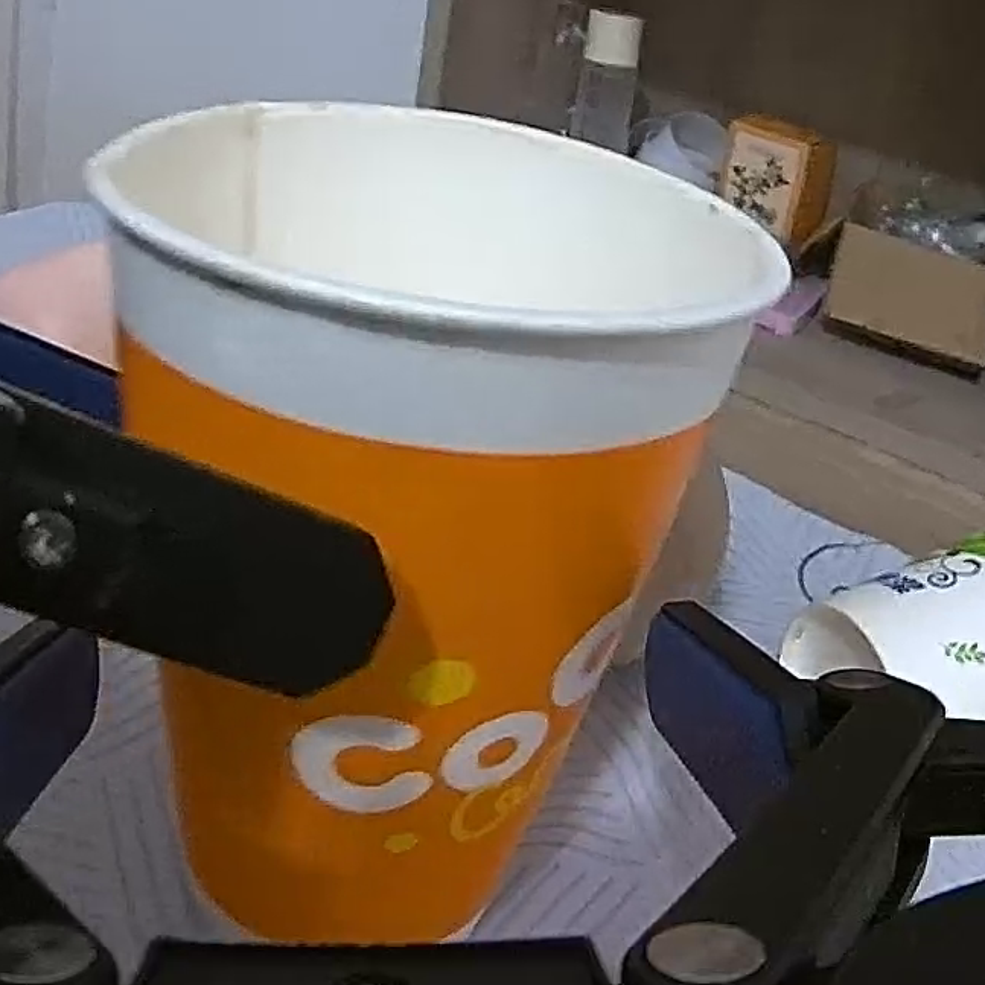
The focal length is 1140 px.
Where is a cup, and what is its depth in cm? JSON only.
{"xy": [460, 335], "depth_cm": 11.4}
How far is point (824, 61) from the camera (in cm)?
81.6
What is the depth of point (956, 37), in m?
0.745
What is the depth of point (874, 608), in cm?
21.5
